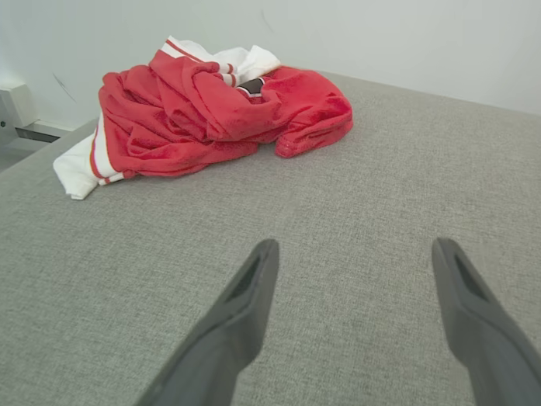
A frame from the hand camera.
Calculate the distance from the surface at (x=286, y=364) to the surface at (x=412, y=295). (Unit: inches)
3.0 in
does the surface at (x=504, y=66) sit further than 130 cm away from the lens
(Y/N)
N
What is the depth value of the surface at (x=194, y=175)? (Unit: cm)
29.0 cm
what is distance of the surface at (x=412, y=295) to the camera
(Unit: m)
0.195 m
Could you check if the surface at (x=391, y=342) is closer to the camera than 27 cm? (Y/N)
Y
